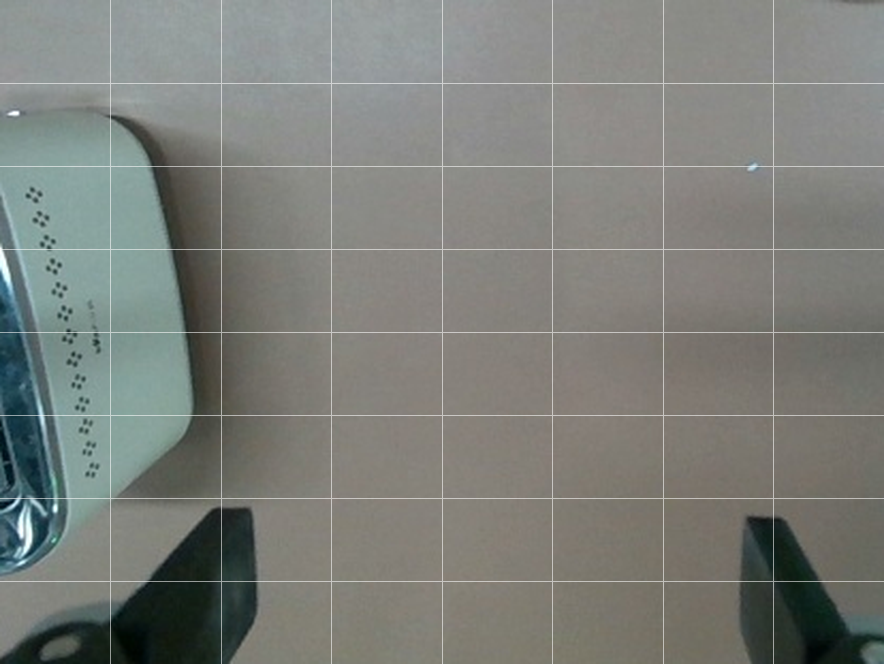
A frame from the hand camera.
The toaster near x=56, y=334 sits 445 mm from the camera.
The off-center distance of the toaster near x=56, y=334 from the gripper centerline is 258 mm to the left.
